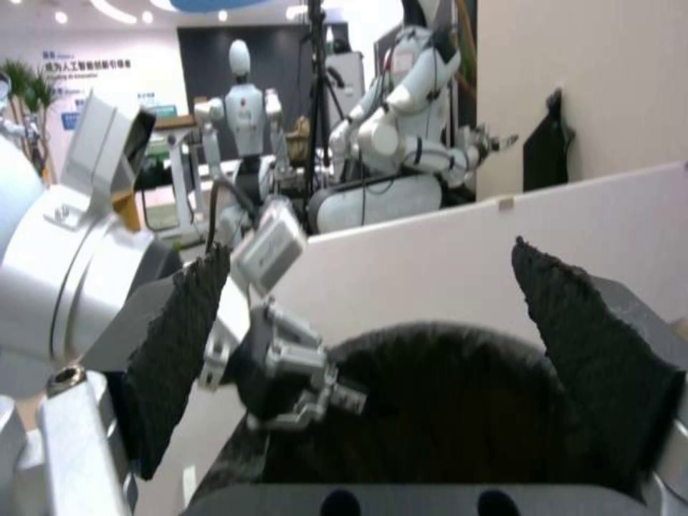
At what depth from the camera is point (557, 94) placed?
1.585 meters

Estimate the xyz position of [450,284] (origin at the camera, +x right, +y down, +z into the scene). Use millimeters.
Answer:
(243, 52, 815)

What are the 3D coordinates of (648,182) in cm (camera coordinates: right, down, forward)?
(84.6, -15.2, 97.6)

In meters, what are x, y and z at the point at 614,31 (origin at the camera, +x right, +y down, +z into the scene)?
(1.030, -0.644, 1.341)

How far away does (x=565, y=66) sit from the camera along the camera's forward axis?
155.0cm

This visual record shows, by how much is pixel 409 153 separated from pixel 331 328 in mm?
616

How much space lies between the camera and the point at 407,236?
0.755 m

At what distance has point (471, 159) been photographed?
50.76 inches

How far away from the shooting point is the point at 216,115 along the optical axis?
238.2cm

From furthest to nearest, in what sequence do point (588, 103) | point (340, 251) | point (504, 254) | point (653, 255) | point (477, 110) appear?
point (477, 110) > point (588, 103) > point (653, 255) > point (504, 254) > point (340, 251)

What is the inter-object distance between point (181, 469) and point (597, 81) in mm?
1764

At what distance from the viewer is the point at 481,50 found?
2.020 m

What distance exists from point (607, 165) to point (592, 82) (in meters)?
0.267

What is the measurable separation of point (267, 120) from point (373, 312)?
2.172 metres

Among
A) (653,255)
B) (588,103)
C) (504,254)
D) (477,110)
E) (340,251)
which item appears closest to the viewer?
(340,251)

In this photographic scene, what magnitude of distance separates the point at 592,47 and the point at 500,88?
536 mm

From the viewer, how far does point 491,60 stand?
77.24 inches

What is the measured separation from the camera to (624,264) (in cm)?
100.9

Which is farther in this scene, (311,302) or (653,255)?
(653,255)

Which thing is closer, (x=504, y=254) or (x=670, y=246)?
(x=504, y=254)

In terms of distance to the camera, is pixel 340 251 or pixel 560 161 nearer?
pixel 340 251

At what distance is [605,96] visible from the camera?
140.7cm

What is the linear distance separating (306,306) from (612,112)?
142.8cm
